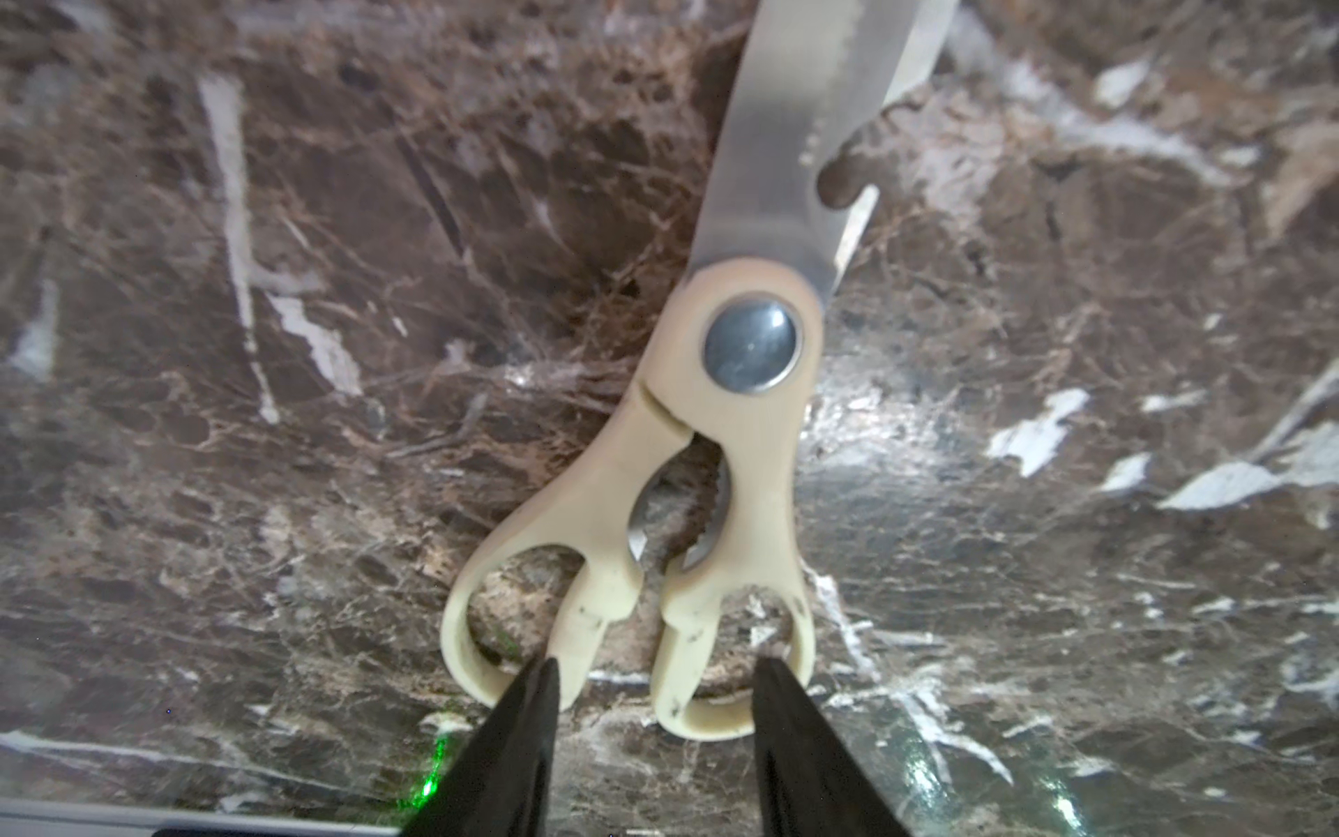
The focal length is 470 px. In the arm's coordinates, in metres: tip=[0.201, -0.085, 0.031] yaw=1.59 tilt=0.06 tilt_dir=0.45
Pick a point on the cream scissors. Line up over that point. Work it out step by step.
Cream scissors: at (722, 379)
Spot straight below the gripper: (653, 590)
Error right in the picture: about 0.011 m
Error up in the picture: about 0.060 m
Picture right, in the arm's axes = (cos(yaw), sin(yaw)) = (cos(1.59), sin(1.59)) = (-0.019, 1.000)
Picture up, in the arm's axes = (-sin(yaw), cos(yaw)) = (-1.000, -0.019)
Move = error right * picture right + error up * picture up = 0.011 * (-0.019, 1.000) + 0.060 * (-1.000, -0.019) = (-0.060, 0.010) m
New position = tip + move = (0.201, -0.085) + (-0.060, 0.010) = (0.141, -0.075) m
Distance to move = sqrt((-0.060)^2 + 0.010^2) = 0.061 m
Lined up to begin with (within 0.02 m)? 0.061 >= 0.02, so no
